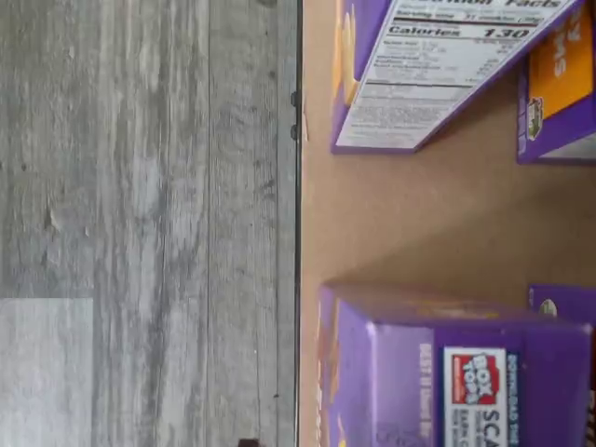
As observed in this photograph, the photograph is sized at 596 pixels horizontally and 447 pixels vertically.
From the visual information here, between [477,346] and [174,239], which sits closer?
[477,346]

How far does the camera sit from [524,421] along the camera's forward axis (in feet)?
0.37

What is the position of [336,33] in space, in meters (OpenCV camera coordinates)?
(0.014, -0.094, 0.266)

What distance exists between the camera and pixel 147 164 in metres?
0.39

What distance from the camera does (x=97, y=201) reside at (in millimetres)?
383

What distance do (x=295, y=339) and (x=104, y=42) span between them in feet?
0.79

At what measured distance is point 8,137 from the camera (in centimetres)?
38.3

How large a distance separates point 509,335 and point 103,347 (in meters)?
0.32

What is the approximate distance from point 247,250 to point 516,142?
0.18 metres

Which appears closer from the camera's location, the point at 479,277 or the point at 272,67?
the point at 479,277

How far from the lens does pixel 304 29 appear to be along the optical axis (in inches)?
12.80

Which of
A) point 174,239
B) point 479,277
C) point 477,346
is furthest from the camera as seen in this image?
point 174,239

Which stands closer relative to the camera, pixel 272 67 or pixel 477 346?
pixel 477 346

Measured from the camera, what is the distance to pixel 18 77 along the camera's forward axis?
1.265ft

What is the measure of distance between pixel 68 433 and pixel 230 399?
4.29 inches

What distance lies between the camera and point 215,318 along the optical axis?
1.254 feet

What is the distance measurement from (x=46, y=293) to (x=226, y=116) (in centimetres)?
17.0

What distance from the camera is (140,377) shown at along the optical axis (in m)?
0.38

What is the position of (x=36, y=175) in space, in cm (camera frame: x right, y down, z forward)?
(-18.2, -3.9, 38.3)

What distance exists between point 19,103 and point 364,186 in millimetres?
246

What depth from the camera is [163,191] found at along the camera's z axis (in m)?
0.39

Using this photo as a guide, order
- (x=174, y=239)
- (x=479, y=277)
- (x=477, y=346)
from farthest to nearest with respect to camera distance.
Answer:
1. (x=174, y=239)
2. (x=479, y=277)
3. (x=477, y=346)

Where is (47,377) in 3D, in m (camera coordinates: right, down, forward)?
(-0.172, 0.096, 0.377)
